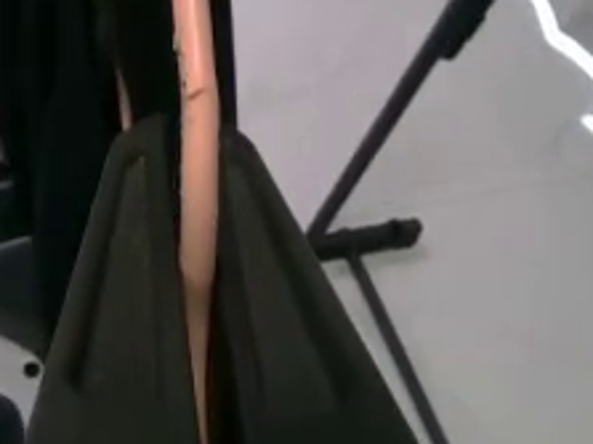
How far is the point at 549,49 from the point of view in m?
1.819

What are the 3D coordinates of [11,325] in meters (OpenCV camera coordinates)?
(-0.130, 0.048, 0.382)

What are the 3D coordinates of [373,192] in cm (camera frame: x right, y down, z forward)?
(12.0, -5.2, 148.9)

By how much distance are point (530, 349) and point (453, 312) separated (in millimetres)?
125

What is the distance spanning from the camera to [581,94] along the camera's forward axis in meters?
1.774

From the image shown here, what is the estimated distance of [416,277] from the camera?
142.1 centimetres

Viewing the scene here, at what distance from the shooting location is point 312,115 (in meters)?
1.533

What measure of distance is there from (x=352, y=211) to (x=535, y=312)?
1.047 ft

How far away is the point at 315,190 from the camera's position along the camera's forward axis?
4.748 feet

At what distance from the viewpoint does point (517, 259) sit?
1.508m

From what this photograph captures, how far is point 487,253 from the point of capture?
1496 mm

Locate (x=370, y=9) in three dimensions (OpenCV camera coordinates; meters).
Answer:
(0.140, -0.420, 1.724)

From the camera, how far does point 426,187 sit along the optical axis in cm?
153.1

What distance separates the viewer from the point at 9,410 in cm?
36.0
